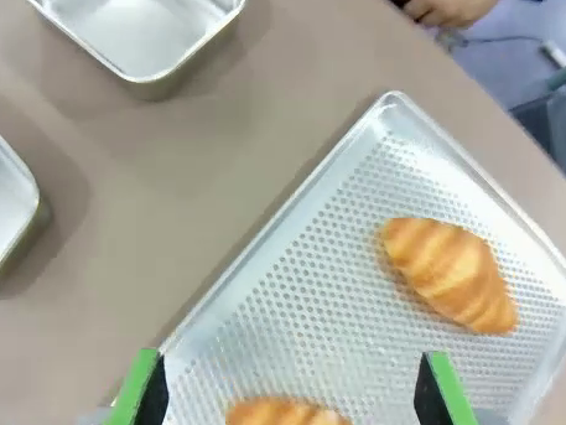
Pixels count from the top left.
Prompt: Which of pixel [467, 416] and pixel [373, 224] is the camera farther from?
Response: Pixel [373, 224]

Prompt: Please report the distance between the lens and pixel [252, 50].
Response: 0.373 meters

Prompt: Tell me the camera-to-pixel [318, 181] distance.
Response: 0.363 meters

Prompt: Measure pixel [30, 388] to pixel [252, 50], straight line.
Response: 0.340 meters

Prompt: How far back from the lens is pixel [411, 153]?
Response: 0.381 meters

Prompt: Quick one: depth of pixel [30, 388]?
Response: 0.302 meters

